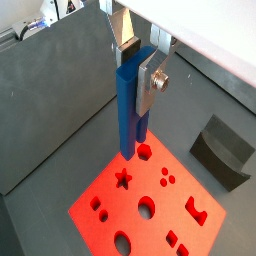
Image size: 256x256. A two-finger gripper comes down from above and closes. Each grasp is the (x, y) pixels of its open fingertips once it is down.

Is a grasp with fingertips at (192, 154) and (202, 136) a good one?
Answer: No

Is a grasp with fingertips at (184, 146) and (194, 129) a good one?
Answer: No

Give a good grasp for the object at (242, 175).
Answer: [[215, 179], [225, 159]]

